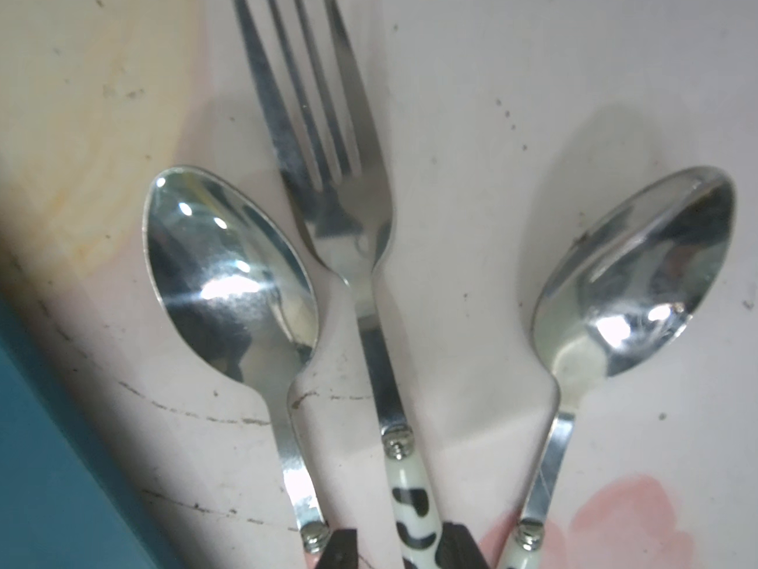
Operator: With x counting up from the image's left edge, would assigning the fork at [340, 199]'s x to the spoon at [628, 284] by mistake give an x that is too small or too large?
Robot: too small
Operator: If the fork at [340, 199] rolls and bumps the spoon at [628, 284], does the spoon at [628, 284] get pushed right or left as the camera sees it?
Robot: right
